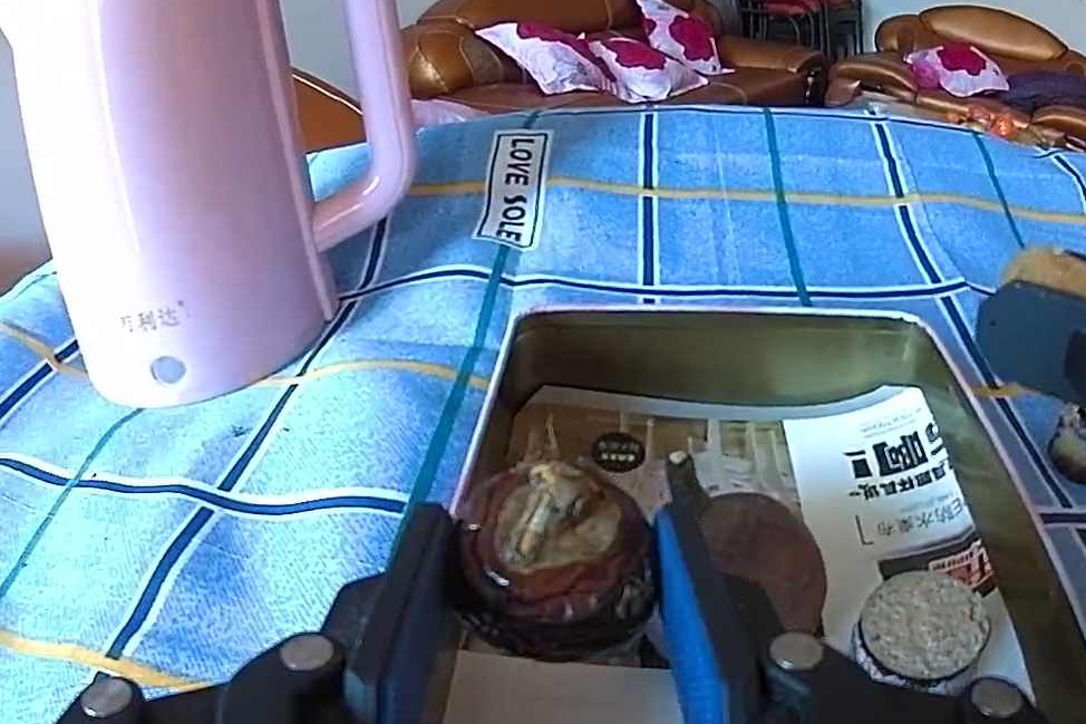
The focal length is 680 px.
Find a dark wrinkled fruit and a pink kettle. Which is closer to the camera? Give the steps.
Dark wrinkled fruit: at (555, 576), depth ≈ 10.3 cm
Pink kettle: at (153, 68), depth ≈ 22.0 cm
Comparison: 10.3 < 22.0
Closer to the camera: dark wrinkled fruit
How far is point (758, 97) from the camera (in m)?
2.640
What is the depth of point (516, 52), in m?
2.188
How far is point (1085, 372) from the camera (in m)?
0.087
